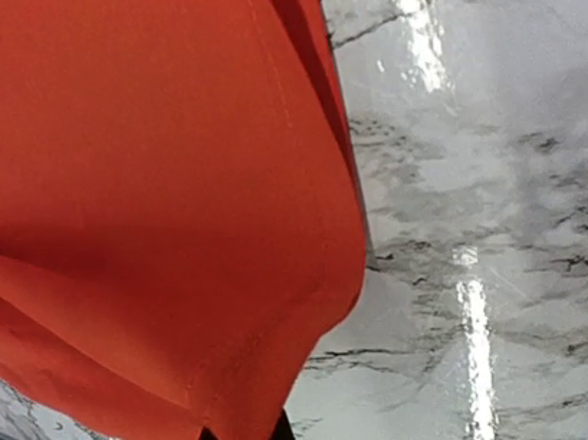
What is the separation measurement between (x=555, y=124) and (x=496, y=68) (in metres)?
0.020

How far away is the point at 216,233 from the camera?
0.501 feet

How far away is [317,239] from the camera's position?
142mm

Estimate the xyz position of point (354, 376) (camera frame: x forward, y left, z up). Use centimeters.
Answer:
(16.2, -2.1, -5.2)

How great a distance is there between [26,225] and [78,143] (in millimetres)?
55

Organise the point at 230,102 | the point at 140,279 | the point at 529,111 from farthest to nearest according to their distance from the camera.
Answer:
the point at 140,279
the point at 230,102
the point at 529,111

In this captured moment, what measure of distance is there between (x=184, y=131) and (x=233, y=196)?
2.4 cm

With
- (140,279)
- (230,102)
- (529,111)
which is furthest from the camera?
(140,279)

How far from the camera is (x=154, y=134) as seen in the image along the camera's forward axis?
14.5 cm

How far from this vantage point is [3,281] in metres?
0.198

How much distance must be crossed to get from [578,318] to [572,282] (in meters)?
0.012

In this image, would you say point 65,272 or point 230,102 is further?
point 65,272

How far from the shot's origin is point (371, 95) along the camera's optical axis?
121 mm

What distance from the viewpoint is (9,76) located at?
0.158m

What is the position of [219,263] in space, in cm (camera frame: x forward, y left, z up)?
(15.7, 2.4, -1.4)

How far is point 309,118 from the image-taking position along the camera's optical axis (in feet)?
0.417

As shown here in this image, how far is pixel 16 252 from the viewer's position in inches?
7.72

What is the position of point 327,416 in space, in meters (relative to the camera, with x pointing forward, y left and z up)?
(0.174, -0.014, -0.072)

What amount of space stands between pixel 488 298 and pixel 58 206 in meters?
0.153

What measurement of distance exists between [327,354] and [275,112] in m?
0.081

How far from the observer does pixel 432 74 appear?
0.371ft

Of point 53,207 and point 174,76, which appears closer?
point 174,76

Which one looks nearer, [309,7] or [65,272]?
[309,7]
